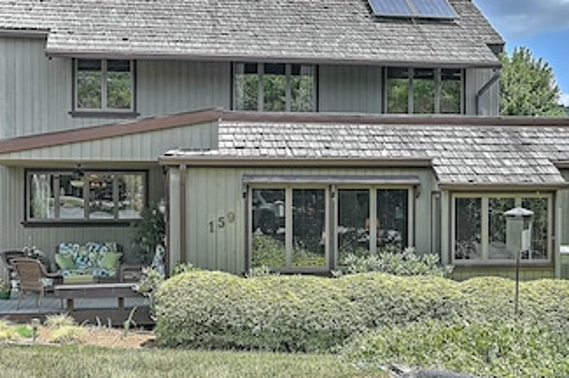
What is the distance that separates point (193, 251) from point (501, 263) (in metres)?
5.76

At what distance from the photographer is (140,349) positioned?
10359 mm

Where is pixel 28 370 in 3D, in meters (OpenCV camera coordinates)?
(-3.03, 2.15, 8.40)

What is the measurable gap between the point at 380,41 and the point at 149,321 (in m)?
9.51

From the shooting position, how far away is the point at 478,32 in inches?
778

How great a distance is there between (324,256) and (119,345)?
168 inches

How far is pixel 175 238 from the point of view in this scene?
41.9ft

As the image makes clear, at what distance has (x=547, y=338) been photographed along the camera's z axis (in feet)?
31.0

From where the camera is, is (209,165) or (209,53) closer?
(209,165)

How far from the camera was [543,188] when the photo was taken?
13303 millimetres

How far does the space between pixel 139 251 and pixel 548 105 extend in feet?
80.0

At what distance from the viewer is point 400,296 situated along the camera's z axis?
422 inches

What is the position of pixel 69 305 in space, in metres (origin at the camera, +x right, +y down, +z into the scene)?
(-3.91, 2.12, 12.91)

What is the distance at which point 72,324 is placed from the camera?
12128mm

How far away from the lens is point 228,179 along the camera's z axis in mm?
12989

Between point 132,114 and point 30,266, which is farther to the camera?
point 132,114

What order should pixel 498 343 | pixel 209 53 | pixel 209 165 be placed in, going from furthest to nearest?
pixel 209 53 > pixel 209 165 > pixel 498 343

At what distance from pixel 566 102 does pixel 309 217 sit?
91.6 feet

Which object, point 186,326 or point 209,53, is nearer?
point 186,326

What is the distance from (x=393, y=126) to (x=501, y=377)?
742 centimetres

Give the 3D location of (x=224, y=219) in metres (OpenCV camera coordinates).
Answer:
(-1.08, 0.56, 12.93)

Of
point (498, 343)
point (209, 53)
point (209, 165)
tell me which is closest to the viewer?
point (498, 343)

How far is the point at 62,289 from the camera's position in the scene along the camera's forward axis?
12.4 metres
